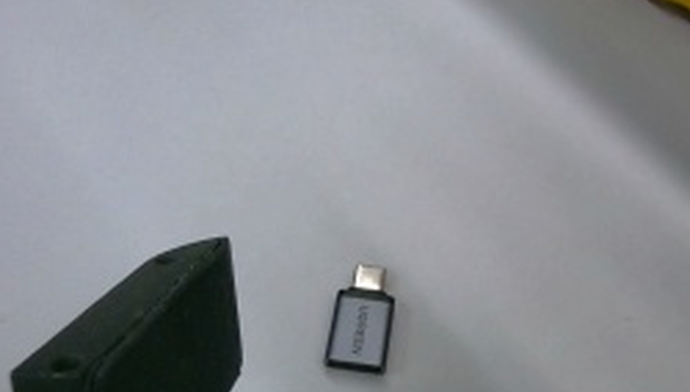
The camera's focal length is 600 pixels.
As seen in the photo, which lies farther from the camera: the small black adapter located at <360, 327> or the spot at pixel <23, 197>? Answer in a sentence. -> The spot at pixel <23, 197> is further.
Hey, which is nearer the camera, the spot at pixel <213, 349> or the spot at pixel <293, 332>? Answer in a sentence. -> I'd say the spot at pixel <213, 349>.
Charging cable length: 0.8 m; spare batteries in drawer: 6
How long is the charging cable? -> The charging cable is 0.8 m long.
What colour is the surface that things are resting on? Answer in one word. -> White
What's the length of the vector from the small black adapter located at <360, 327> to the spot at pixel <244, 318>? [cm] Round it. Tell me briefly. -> Around 3 centimetres, point to point.
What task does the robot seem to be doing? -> It seems to be reaching for a small USB adapter to pick it up.
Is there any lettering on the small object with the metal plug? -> Yes, there is lettering on its grey face.
